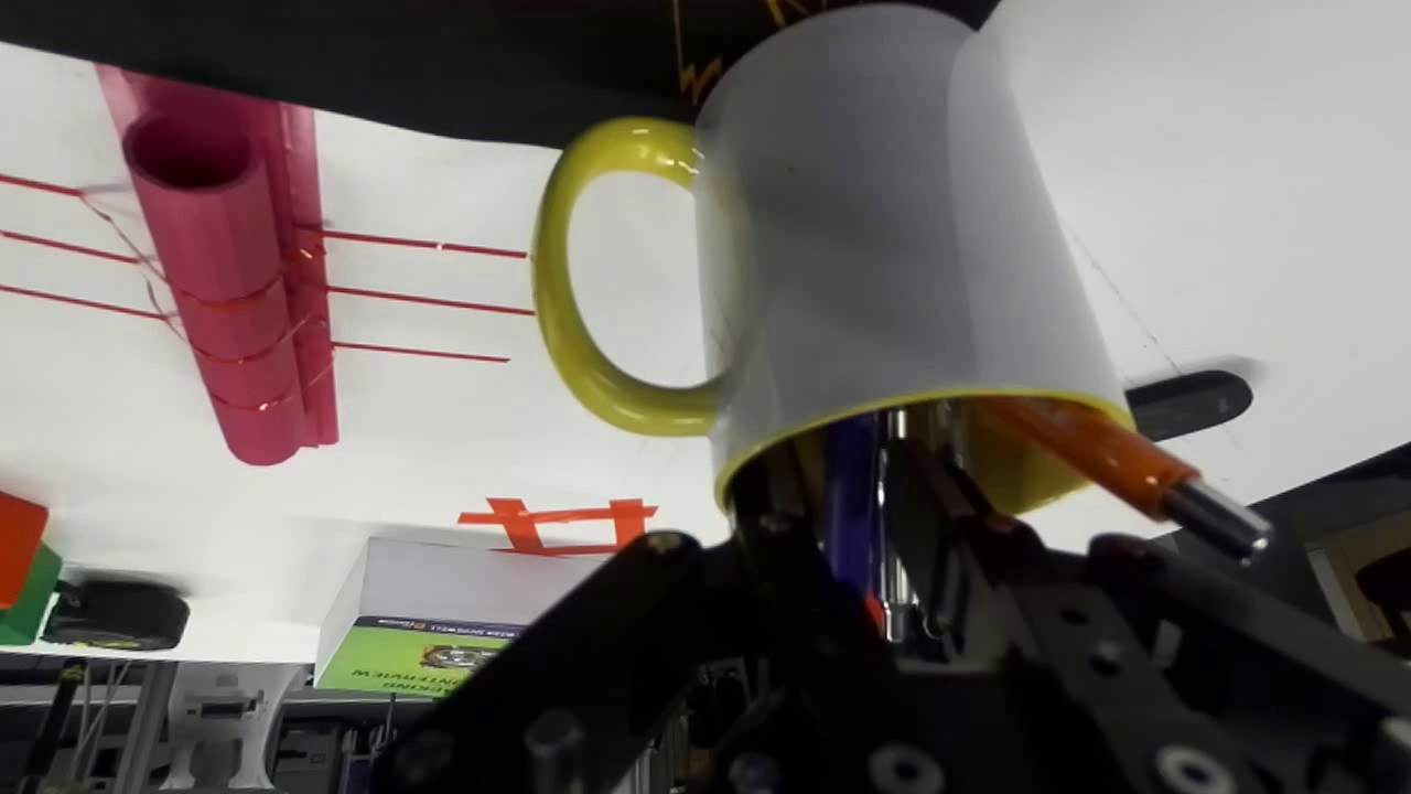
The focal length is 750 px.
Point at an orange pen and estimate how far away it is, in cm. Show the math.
Location: (1101, 452)
Endpoints: (1109, 492), (1142, 435)
Span in the image = √((1142 − 1109)² + (492 − 435)²) = 66 px
Actual span ≈ 1.0 cm
Depth = focal length × actual span ÷ span in the image = 750 × 1.0 ÷ 66 = 11.4 cm
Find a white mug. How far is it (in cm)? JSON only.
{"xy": [859, 221], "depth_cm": 13.9}
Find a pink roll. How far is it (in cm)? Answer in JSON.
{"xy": [227, 277], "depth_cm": 19.5}
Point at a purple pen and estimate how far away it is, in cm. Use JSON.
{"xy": [850, 484], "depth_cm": 15.4}
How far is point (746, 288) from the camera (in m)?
0.15
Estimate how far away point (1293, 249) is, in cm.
25.2
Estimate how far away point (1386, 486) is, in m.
2.33
